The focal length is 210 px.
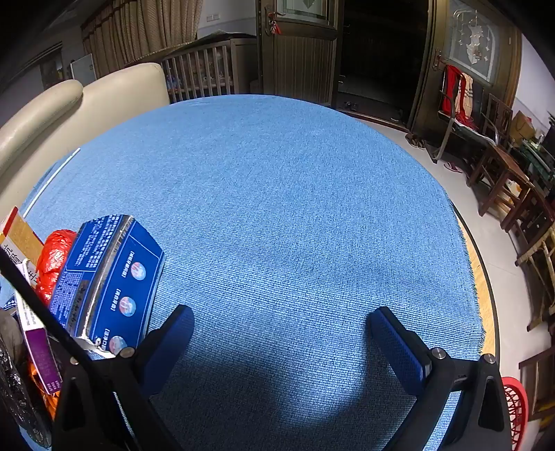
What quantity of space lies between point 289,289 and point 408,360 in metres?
0.08

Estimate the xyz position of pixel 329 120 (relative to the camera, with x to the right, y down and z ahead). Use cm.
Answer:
(7.5, -19.4, 28.8)

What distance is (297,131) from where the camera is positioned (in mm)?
254

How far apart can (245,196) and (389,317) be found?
13.7 centimetres

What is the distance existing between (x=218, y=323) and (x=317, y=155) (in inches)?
7.44

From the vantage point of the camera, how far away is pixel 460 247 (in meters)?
0.14

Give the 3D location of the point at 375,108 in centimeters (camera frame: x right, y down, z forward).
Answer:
(123.1, -176.3, 216.2)

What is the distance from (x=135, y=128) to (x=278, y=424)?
0.51 m

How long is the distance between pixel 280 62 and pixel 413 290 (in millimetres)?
1740

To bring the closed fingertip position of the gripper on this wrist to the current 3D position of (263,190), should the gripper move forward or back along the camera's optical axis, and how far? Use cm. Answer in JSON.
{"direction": "forward", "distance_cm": 4.6}

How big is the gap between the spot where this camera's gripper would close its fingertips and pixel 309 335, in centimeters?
3.0

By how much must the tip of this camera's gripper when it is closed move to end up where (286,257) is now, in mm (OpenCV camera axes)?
(2, -28, 6)

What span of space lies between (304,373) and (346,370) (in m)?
0.02

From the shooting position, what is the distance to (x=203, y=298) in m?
0.12

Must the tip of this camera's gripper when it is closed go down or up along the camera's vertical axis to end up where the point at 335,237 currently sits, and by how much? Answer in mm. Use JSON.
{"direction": "up", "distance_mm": 41}

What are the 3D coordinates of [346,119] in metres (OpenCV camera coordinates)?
(0.108, -0.207, 0.299)

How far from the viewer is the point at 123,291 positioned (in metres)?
0.09

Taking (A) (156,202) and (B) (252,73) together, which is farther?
(B) (252,73)

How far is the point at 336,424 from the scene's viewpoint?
0.08 meters

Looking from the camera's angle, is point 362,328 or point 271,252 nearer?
point 362,328

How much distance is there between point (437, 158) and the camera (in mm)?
1365

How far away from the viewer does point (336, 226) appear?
152 millimetres

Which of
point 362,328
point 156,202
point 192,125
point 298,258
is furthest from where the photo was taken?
point 192,125

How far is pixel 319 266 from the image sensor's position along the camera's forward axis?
13.2 cm

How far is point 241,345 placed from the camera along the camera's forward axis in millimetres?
102

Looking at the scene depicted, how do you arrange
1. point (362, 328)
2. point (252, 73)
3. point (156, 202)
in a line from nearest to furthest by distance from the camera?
point (362, 328) < point (156, 202) < point (252, 73)

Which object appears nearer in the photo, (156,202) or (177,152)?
(156,202)
